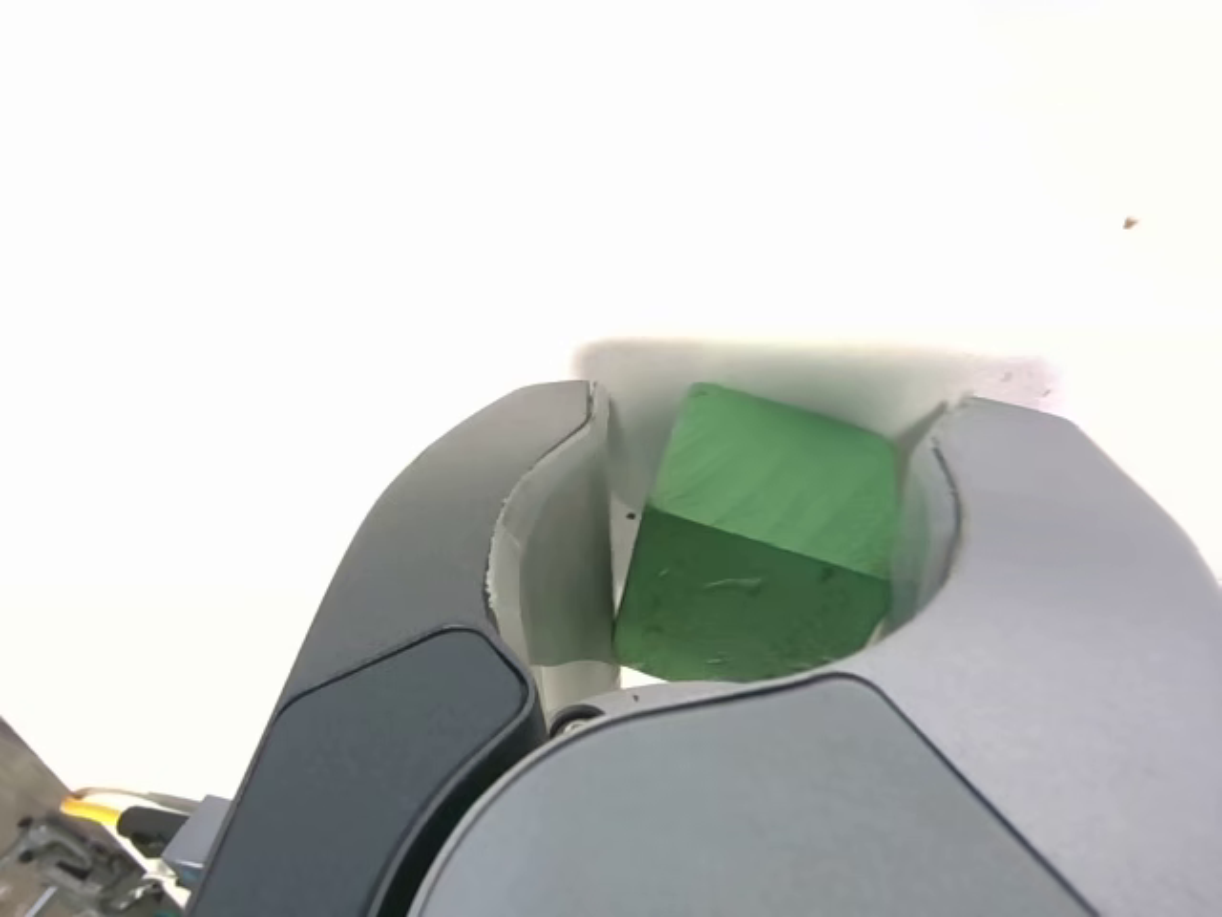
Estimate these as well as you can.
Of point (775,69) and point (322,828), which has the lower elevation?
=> It's point (775,69).
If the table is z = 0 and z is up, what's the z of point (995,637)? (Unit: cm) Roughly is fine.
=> It's 7 centimeters up.
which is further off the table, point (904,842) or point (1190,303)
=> It's point (904,842).
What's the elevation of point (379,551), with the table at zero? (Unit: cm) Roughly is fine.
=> Its height is 7 centimeters.
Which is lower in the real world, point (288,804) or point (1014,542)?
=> It's point (1014,542).
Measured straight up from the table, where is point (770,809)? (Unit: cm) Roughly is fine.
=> Its height is 9 centimeters.
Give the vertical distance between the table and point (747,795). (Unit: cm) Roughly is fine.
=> It's 9 centimeters up.
